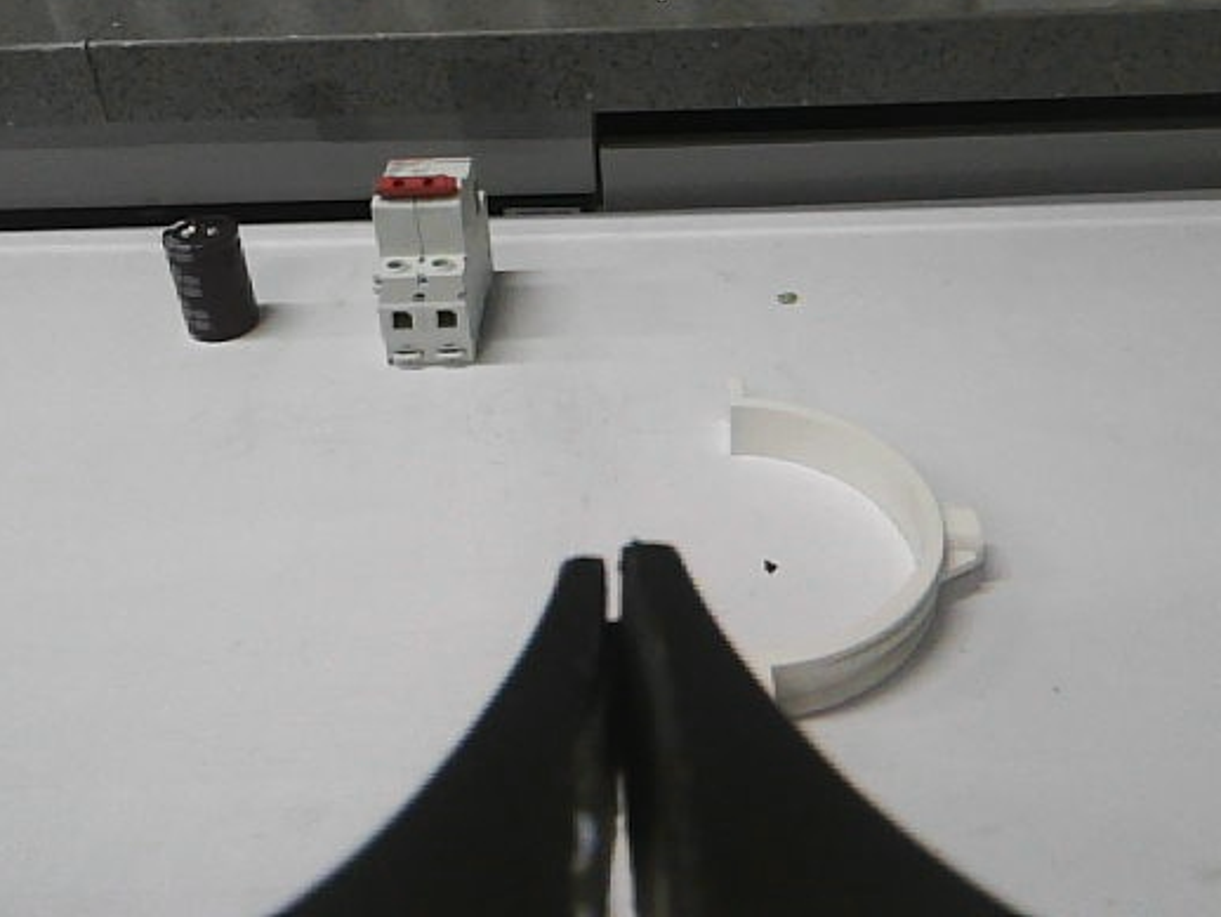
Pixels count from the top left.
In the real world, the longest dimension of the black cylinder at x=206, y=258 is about 2.0 inches.
